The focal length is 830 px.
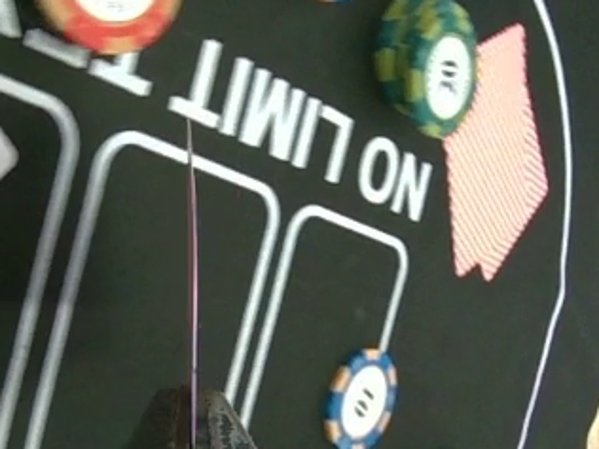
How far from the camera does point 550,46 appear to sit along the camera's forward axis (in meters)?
0.381

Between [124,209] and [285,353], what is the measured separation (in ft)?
0.280

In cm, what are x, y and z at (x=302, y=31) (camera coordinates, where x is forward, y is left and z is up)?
(25.4, 0.0, 5.7)

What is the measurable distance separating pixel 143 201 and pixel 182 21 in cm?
4.8

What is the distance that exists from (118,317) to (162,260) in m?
0.020

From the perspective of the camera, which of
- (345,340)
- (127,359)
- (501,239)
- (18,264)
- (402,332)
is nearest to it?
(18,264)

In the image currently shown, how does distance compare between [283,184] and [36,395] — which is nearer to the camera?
[36,395]

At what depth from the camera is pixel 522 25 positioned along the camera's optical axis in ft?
1.178

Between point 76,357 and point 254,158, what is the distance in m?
0.080

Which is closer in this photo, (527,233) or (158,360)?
(158,360)

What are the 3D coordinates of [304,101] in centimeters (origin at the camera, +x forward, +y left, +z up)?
(25.9, -0.1, 3.7)

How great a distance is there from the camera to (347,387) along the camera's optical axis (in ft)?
0.967

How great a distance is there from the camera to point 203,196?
0.231 m

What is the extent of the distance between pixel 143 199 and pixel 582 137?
0.903 feet

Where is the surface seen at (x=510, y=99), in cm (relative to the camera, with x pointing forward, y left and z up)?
(36.1, -8.6, 5.1)

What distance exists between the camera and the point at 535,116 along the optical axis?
380mm

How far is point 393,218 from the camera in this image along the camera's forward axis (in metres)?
0.306

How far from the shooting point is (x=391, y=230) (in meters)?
0.307

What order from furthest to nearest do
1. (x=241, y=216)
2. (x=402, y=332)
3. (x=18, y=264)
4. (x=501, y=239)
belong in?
1. (x=501, y=239)
2. (x=402, y=332)
3. (x=241, y=216)
4. (x=18, y=264)

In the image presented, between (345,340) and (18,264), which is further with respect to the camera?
(345,340)

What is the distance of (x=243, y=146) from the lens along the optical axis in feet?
0.791

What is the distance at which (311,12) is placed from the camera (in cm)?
25.6

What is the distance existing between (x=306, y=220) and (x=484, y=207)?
11.6 centimetres
